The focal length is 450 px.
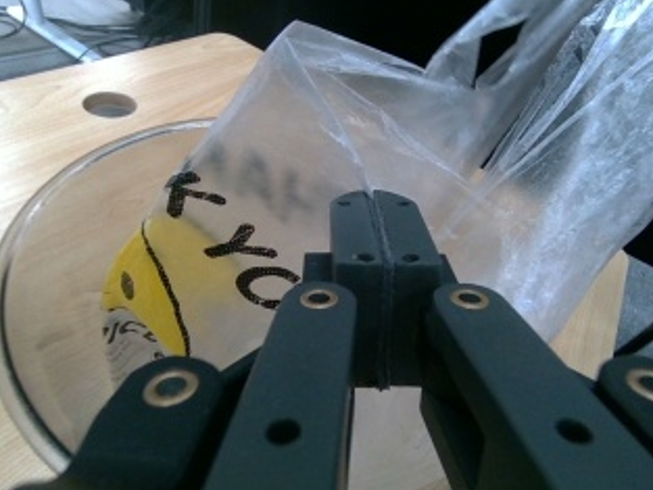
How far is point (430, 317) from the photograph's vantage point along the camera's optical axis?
79mm

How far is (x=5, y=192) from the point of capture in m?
0.35

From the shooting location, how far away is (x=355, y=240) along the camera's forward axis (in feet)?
0.32

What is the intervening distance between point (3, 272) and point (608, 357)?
409 mm

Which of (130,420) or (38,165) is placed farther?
(38,165)

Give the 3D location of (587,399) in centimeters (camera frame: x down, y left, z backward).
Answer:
(1.9, -3.2, -5.4)

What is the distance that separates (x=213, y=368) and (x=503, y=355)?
0.04 meters

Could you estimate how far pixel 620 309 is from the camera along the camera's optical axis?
41.0cm

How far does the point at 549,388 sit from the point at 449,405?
0.02 metres

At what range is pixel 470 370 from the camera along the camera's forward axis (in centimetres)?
6.2

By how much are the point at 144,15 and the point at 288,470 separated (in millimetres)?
2041

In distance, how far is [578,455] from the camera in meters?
0.05

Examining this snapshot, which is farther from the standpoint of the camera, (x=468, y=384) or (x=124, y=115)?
(x=124, y=115)

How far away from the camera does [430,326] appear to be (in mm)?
78

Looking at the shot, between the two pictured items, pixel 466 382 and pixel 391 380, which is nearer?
pixel 466 382

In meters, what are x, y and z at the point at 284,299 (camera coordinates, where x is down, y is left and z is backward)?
(0.009, 0.007, -0.077)

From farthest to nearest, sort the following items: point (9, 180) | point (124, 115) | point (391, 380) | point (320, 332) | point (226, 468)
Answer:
1. point (124, 115)
2. point (9, 180)
3. point (391, 380)
4. point (320, 332)
5. point (226, 468)

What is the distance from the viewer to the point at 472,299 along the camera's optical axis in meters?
0.08

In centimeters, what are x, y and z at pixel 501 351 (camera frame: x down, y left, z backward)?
(1.5, -2.5, -6.4)

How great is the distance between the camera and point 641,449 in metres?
0.05

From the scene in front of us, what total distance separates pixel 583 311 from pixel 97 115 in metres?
0.49

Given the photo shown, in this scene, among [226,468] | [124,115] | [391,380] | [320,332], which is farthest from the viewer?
[124,115]

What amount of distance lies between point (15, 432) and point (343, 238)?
0.774 ft
